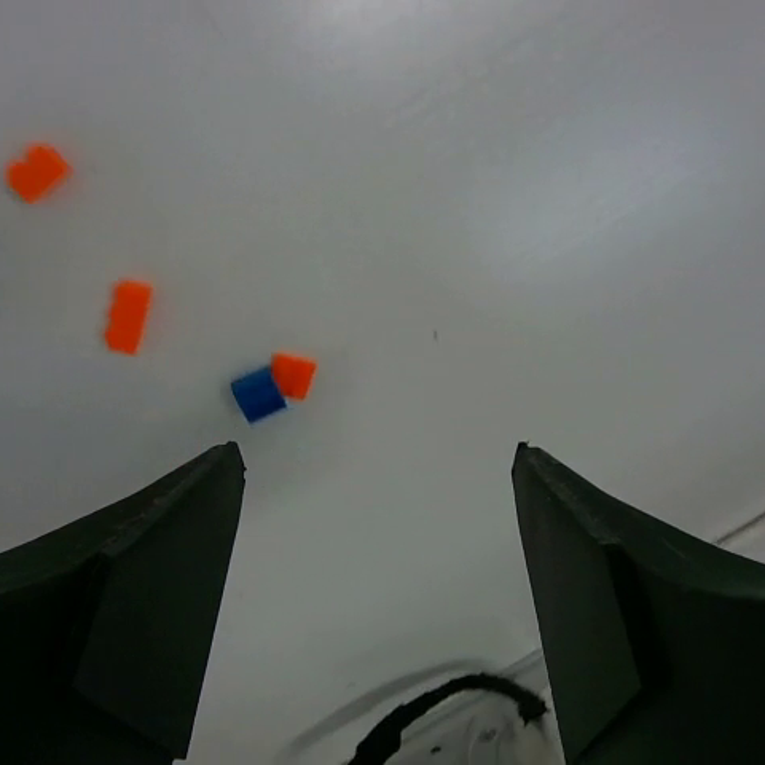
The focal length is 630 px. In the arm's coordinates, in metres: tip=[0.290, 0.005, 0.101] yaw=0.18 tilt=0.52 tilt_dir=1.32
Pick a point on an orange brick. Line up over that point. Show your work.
Orange brick: at (294, 375)
Spot straight below the gripper: (325, 331)
Gap right in the picture ≈ -0.013 m
Gap up in the picture ≈ -0.017 m
Picture right, in the arm's axes = (cos(yaw), sin(yaw)) = (cos(0.18), sin(0.18)) = (0.984, 0.179)
Picture up, in the arm's axes = (-sin(yaw), cos(yaw)) = (-0.179, 0.984)
Move = gap right × picture right + gap up × picture up = -0.013 × (0.984, 0.179) + (-0.017) × (-0.179, 0.984) = (-0.010, -0.019) m
Target = tip + move = (0.290, 0.005) + (-0.010, -0.019) = (0.280, -0.014) m
Distance to move = √((-0.010)² + (-0.019)²) = 0.021 m
Lined up to begin with (within 0.02 m)? 0.021 ≥ 0.02, so no
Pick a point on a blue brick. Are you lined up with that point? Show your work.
Blue brick: at (257, 396)
Spot straight below the gripper: (325, 331)
Gap right in the picture ≈ -0.028 m
Gap up in the picture ≈ -0.021 m
Picture right, in the arm's axes = (cos(yaw), sin(yaw)) = (cos(0.18), sin(0.18)) = (0.984, 0.179)
Picture up, in the arm's axes = (-sin(yaw), cos(yaw)) = (-0.179, 0.984)
Move = gap right × picture right + gap up × picture up = -0.028 × (0.984, 0.179) + (-0.021) × (-0.179, 0.984) = (-0.024, -0.026) m
Target = tip + move = (0.290, 0.005) + (-0.024, -0.026) = (0.266, -0.021) m
Distance to move = √((-0.024)² + (-0.026)²) = 0.035 m
Lined up (within 0.02 m)? 0.035 ≥ 0.02, so no
